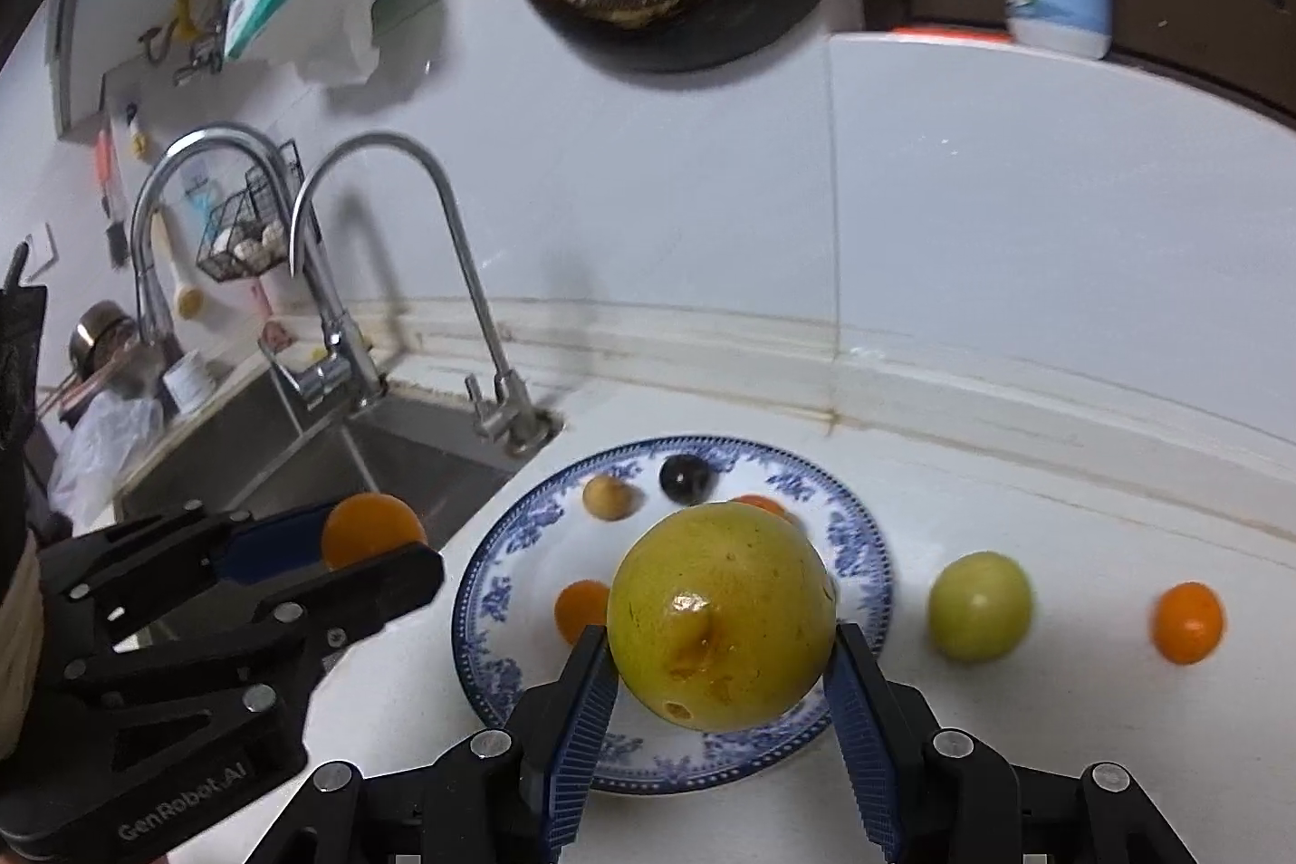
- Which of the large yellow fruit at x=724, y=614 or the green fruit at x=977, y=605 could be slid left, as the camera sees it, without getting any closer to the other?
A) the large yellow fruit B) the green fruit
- A) the large yellow fruit
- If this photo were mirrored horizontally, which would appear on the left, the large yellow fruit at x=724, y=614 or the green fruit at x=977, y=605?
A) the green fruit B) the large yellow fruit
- A) the green fruit
